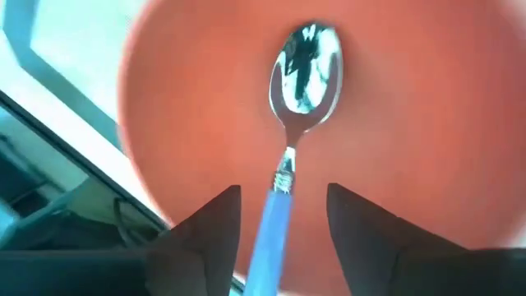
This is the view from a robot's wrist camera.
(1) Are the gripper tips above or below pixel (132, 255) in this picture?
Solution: above
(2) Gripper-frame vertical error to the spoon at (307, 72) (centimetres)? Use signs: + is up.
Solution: 4.5
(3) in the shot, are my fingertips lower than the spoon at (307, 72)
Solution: yes
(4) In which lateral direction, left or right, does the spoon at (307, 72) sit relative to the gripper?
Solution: right
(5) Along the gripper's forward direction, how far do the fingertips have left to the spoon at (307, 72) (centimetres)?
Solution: 3.9
